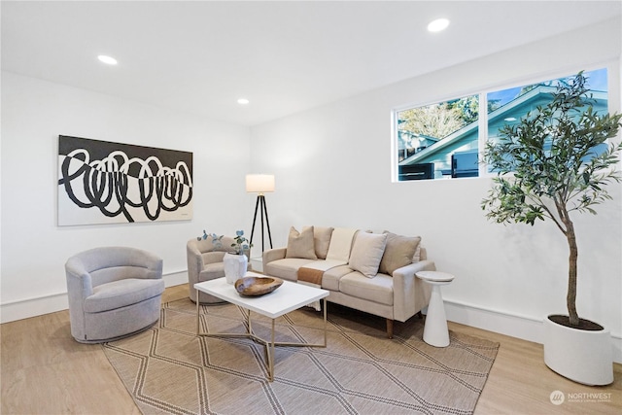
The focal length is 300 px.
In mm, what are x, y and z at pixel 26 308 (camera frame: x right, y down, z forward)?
(-3129, 1112, 3262)

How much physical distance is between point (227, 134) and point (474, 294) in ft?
14.3

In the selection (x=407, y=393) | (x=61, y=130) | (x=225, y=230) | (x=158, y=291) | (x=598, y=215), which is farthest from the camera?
(x=225, y=230)

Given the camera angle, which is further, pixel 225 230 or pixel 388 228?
pixel 225 230

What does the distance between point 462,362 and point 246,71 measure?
3.39 metres

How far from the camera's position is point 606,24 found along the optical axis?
2.35 m

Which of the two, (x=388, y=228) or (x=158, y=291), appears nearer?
(x=158, y=291)

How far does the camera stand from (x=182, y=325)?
3047 millimetres

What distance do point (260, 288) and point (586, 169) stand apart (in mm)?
2510

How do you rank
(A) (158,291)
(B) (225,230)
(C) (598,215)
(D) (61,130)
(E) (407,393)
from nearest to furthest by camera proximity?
(E) (407,393) < (C) (598,215) < (A) (158,291) < (D) (61,130) < (B) (225,230)

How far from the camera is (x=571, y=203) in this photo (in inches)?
98.5

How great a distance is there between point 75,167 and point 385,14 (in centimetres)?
378

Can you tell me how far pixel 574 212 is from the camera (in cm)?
249

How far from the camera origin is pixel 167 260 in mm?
4422

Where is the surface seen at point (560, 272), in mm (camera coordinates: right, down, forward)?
(2146, 560, 2551)

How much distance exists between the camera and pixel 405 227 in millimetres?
3453

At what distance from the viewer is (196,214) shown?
4727 mm

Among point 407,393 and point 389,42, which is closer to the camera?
point 407,393

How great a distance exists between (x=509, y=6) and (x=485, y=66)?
80 cm

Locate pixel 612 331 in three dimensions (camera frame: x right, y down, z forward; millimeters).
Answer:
(2385, 983, 2342)

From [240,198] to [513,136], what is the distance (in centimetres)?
417

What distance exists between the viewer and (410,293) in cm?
269

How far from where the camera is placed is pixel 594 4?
215 cm
